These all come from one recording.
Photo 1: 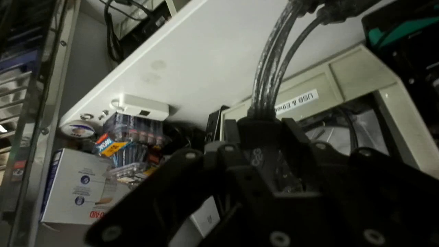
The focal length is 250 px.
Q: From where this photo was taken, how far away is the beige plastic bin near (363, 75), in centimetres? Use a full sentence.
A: The beige plastic bin near (363, 75) sits 26.9 centimeters from the camera.
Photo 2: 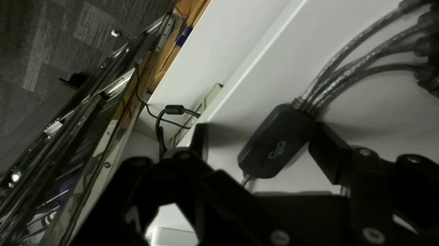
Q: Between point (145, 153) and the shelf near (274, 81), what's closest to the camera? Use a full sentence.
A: From the camera's viewpoint, the closer of point (145, 153) and the shelf near (274, 81) is the shelf near (274, 81).
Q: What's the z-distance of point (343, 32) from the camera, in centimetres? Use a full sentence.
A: The distance from the camera to point (343, 32) is 13.4 centimeters.
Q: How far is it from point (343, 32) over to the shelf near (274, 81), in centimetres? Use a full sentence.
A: The segment joining point (343, 32) and the shelf near (274, 81) has a length of 4.4 centimeters.
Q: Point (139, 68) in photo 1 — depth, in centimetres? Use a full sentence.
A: In camera coordinates, point (139, 68) in photo 1 has a depth of 30.2 centimeters.
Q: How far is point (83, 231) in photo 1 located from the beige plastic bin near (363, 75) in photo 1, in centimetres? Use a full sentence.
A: A string stretched from point (83, 231) in photo 1 to the beige plastic bin near (363, 75) in photo 1 would measure 45.6 centimeters.
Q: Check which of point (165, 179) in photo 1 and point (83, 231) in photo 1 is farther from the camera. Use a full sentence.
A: Of point (165, 179) in photo 1 and point (83, 231) in photo 1, the more remote from the camera is point (83, 231) in photo 1.
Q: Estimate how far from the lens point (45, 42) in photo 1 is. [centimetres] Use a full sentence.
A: The distance between the lens and point (45, 42) in photo 1 is 47.1 centimeters.
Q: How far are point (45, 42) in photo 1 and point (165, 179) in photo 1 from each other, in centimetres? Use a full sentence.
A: The vector from point (45, 42) in photo 1 to point (165, 179) in photo 1 has a length of 51.2 centimeters.
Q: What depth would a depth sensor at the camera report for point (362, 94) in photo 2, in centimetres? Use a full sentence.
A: Along the camera's viewing axis, point (362, 94) in photo 2 is 15.2 centimeters out.
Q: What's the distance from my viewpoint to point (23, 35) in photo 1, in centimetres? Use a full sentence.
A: In camera coordinates, point (23, 35) in photo 1 has a depth of 50.9 centimeters.
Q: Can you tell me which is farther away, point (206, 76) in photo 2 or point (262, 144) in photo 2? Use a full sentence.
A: Of point (206, 76) in photo 2 and point (262, 144) in photo 2, the more remote from the camera is point (206, 76) in photo 2.
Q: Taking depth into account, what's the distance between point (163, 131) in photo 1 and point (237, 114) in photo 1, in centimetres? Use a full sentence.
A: In the real scene, point (163, 131) in photo 1 and point (237, 114) in photo 1 are separated by 12.9 centimeters, point to point.
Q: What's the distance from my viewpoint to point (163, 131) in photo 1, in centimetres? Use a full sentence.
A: The image puts point (163, 131) in photo 1 at a depth of 41.2 centimeters.
